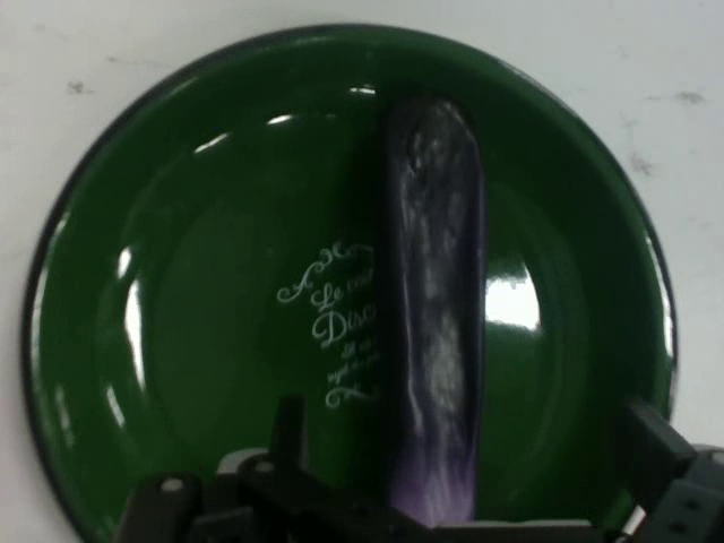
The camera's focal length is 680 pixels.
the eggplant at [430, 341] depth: 230mm.
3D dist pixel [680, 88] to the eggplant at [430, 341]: 158mm.
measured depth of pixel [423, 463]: 219mm.
